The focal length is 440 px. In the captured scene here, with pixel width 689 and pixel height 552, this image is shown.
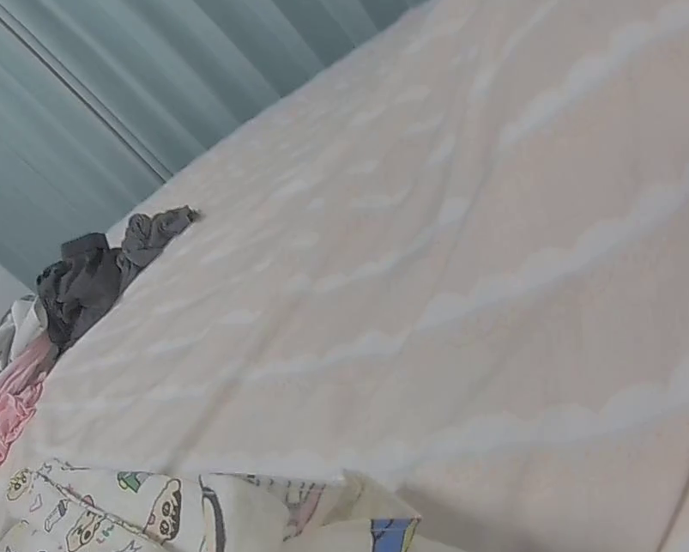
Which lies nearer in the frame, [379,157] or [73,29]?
[379,157]

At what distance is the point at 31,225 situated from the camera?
6.891 ft

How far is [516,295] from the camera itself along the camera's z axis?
0.209m

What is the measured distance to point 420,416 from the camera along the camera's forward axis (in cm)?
20.8

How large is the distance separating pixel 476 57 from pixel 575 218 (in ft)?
0.627

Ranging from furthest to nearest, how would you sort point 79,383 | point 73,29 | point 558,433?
point 73,29 → point 79,383 → point 558,433

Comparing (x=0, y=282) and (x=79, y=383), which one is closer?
(x=79, y=383)

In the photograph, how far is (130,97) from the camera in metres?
1.544

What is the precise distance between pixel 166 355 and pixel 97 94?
1561 millimetres

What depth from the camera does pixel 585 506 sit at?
0.136m

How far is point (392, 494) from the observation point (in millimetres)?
180

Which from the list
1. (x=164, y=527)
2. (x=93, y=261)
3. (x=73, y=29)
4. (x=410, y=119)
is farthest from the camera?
(x=73, y=29)

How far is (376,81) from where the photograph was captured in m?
0.716

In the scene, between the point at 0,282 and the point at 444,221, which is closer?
the point at 444,221

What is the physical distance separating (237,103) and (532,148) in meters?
1.486

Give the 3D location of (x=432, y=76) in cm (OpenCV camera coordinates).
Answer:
(9.4, -19.9, 44.6)

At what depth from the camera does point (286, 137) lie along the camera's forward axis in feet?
2.752

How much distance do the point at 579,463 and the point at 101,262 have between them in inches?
32.83

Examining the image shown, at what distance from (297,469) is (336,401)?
45 millimetres

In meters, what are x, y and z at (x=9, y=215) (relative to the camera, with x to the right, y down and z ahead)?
(-1.868, -0.416, 2.071)

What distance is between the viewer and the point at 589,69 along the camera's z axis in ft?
0.697

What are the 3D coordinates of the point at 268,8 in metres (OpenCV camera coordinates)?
(-0.198, -0.846, 1.305)

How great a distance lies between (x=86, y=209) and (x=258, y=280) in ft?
6.408
